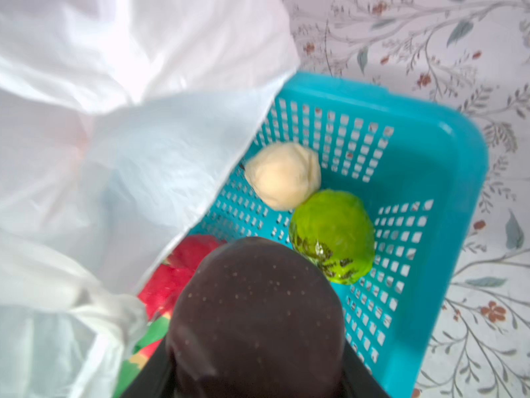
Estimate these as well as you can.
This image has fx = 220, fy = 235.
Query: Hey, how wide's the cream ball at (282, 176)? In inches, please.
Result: The real width of the cream ball at (282, 176) is roughly 2.6 inches.
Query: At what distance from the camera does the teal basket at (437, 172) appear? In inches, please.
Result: Relative to the camera, the teal basket at (437, 172) sits at a depth of 5.6 inches.
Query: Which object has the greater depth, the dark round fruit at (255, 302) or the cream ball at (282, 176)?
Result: Of the dark round fruit at (255, 302) and the cream ball at (282, 176), the more remote from the camera is the cream ball.
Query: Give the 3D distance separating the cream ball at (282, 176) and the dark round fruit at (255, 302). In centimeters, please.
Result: A straight line from the cream ball at (282, 176) to the dark round fruit at (255, 302) would be 14.6 centimeters long.
